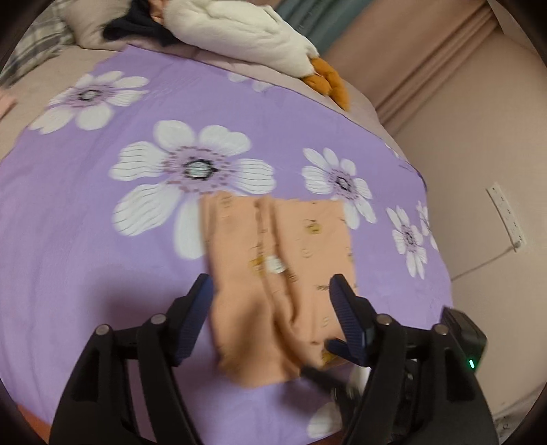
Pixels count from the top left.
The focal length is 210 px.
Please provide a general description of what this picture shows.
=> The picture shows a peach-coloured garment lying on a bed covered with a purple sheet patterned with white flowers, with black gripper fingers in the foreground.
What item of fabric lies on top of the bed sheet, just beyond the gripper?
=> A peach-coloured garment
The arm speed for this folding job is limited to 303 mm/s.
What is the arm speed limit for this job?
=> The arm speed limit is 303 mm/s.
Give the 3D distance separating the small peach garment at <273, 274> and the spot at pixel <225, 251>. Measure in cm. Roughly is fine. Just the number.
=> 6
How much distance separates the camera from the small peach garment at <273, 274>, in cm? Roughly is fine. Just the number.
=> 23
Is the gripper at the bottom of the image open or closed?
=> The gripper is open.
